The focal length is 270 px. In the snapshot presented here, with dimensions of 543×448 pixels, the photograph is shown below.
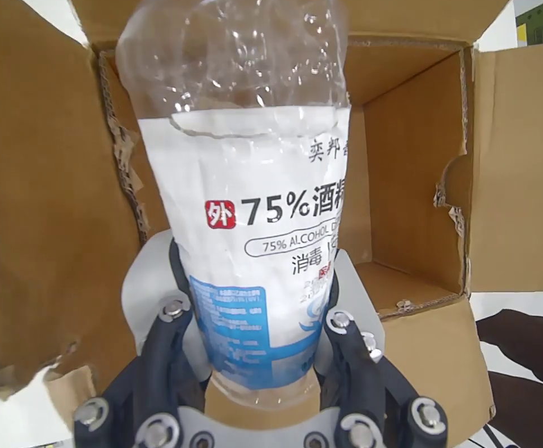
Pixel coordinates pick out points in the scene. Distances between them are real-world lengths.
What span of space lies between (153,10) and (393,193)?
0.350 metres

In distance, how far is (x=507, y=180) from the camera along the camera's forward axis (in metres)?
0.252

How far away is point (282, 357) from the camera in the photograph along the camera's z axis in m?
0.092

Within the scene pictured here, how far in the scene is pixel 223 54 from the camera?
0.206 ft

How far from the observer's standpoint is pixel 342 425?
55mm

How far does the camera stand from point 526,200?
0.250 metres

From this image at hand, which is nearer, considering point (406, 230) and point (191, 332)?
point (191, 332)

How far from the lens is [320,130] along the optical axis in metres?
0.069

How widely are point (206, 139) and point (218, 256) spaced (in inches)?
1.23

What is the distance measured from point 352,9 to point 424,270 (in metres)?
0.269

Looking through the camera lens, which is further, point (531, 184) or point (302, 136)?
point (531, 184)

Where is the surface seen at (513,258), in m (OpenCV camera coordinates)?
(0.240, 0.033, 0.260)

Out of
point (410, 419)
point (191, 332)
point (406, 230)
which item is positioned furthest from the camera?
point (406, 230)

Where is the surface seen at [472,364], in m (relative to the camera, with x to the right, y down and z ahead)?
(0.194, 0.133, 0.240)

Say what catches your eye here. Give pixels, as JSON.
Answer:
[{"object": "clear plastic bottle", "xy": [243, 141]}]

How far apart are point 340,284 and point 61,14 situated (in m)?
0.411

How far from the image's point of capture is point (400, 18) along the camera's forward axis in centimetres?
21.1

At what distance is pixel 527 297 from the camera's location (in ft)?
4.792
